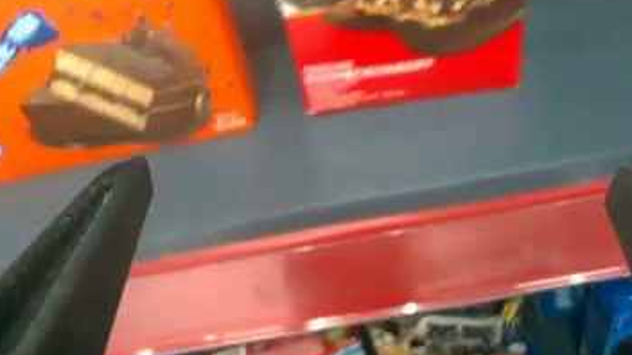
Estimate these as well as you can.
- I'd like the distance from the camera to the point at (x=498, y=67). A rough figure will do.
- About 263 mm.
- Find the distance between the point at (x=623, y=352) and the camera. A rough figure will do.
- I'd say 514 mm.
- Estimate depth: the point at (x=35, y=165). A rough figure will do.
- 279 mm, roughly.
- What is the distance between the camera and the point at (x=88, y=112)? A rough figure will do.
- The depth is 263 mm.
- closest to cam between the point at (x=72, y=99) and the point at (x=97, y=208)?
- That would be the point at (x=97, y=208).
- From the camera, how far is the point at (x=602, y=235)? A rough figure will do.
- Approximately 229 mm.
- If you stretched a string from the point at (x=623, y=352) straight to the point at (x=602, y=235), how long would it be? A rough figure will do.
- roughly 353 mm
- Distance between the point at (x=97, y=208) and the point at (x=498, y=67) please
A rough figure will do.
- Approximately 201 mm.
